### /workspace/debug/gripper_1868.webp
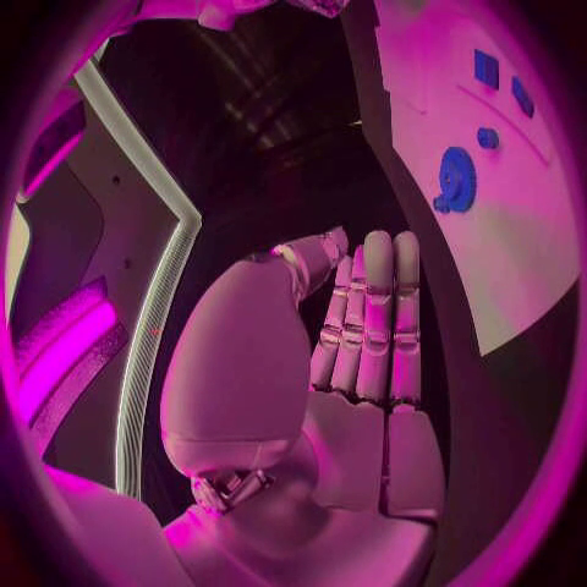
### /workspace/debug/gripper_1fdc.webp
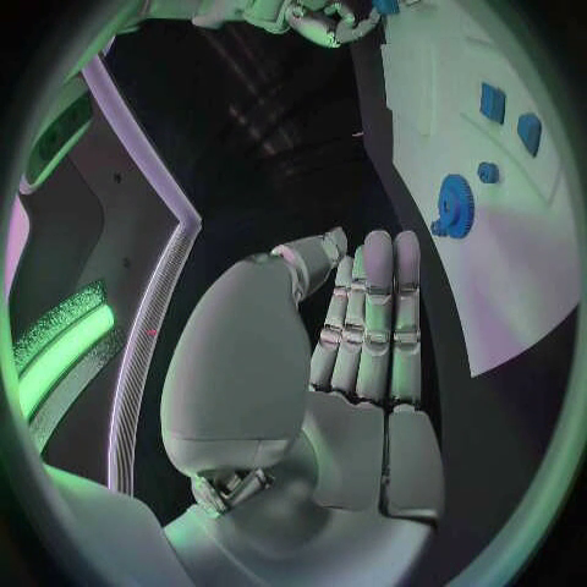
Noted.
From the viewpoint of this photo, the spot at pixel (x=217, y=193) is 1.38 m away.
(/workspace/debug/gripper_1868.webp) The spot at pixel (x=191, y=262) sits 1.36 m from the camera.
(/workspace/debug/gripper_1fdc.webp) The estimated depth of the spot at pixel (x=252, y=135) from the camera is 0.97 m.
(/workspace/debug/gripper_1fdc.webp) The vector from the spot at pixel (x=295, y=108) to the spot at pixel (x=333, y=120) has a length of 0.24 m.
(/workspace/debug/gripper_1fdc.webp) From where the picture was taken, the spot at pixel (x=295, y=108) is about 0.79 m away.
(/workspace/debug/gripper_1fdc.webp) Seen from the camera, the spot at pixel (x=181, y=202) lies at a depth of 1.39 m.
